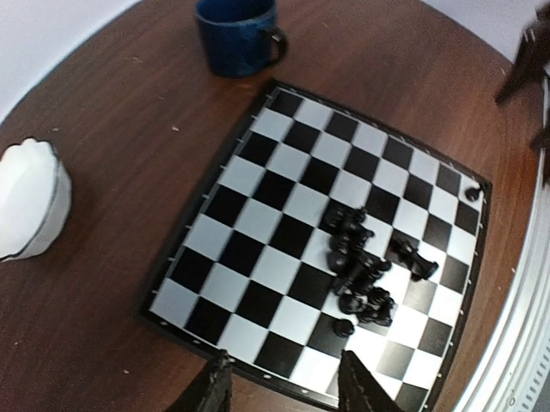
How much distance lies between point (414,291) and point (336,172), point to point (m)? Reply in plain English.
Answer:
As the crow flies, point (414,291) to point (336,172) is 0.131 m.
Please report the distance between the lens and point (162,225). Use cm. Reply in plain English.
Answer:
The distance from the camera to point (162,225) is 25.8 cm.
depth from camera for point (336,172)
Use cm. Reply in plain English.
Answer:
Point (336,172) is at a depth of 26.5 cm.
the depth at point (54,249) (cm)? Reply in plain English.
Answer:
Measured from the camera, point (54,249) is 24.3 cm away.
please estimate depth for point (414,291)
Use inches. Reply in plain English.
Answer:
The range from the camera to point (414,291) is 9.2 in.
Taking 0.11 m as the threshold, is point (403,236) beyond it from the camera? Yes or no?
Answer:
yes
